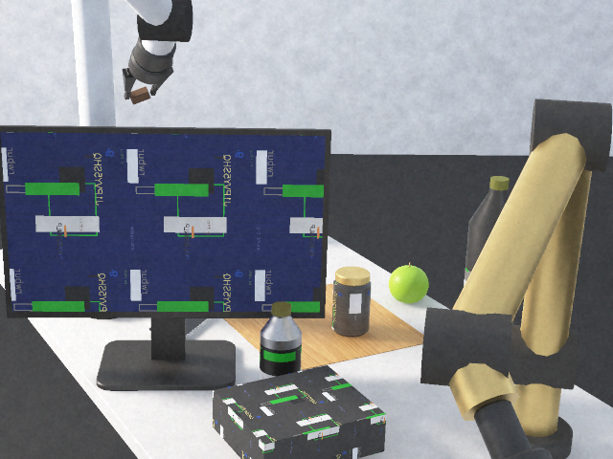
If I'm looking through this camera, how far away is the spot at pixel column 474, row 381?
A. 1.17 metres B. 0.75 metres C. 1.85 metres D. 2.91 metres
A.

Check whether the distance from the camera to the bottle near column 280, row 343 exceeds 0.7 metres.
A. No B. Yes
B.

What's the camera depth reading for the jar near column 351, row 301?
A. 2.80 metres B. 1.93 metres C. 1.33 metres D. 0.92 metres
B.

From the spot at pixel column 92, row 454, how far is the spot at pixel column 323, row 103?
A. 3.00 metres B. 4.83 metres C. 1.87 metres
A.

Who's farther from the camera here, the box near column 299, row 418 or the spot at pixel column 171, row 345?
A. the spot at pixel column 171, row 345 B. the box near column 299, row 418
A.

How far into the scene is the monitor near column 164, row 236, counting from the camera?
A. 1.76 metres B. 3.23 metres C. 5.93 metres
A.

Is the spot at pixel column 199, row 362 in excess of 1 metre from the lens?
A. No B. Yes
B.

does the spot at pixel column 323, row 103 exceed 4.3 metres in distance from the camera
A. Yes B. No
A.

